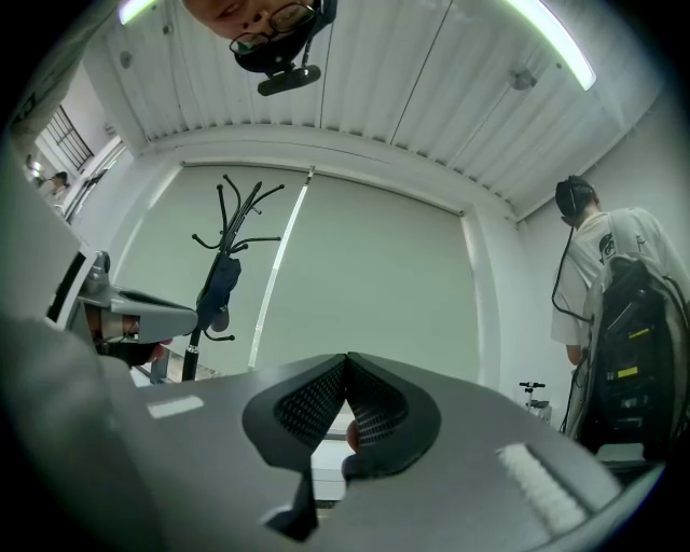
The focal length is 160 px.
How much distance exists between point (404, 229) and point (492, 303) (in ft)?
3.35

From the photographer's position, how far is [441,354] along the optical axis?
1051 mm

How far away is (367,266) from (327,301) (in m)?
0.39

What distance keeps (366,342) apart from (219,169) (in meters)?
2.22

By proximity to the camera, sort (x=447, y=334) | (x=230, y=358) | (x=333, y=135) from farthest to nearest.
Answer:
(x=333, y=135) > (x=447, y=334) > (x=230, y=358)

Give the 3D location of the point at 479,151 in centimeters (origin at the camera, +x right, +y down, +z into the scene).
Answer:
(135.9, -125.8, 116.6)

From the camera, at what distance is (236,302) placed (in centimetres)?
95.1

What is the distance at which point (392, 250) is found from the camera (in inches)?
50.83

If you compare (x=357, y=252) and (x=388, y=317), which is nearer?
(x=388, y=317)

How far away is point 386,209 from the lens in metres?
1.45

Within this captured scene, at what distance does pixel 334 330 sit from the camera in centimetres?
100.1

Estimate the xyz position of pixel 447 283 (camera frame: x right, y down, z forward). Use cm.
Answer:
(86.8, 8.4, 127.9)

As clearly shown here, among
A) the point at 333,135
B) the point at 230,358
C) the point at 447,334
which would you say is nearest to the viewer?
the point at 230,358

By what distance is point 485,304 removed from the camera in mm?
1182

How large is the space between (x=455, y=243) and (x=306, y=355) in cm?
166.5

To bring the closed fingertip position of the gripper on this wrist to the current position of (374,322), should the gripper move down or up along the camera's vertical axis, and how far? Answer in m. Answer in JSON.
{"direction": "down", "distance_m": 0.281}

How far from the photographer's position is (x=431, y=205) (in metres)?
1.60

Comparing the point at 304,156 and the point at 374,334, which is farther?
the point at 304,156

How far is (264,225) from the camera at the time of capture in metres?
1.18

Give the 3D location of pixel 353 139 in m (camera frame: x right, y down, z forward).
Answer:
(0.055, -1.313, 1.338)

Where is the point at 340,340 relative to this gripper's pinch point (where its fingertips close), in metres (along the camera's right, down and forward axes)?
(-0.039, 0.370, 0.878)

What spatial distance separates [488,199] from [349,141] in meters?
1.71

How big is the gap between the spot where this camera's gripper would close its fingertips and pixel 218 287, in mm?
551

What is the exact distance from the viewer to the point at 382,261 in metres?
1.24

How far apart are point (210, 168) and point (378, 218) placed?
1951 millimetres

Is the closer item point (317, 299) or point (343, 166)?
point (317, 299)

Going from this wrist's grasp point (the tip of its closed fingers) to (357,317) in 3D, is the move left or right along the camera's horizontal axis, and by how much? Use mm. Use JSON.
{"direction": "right", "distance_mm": 73}
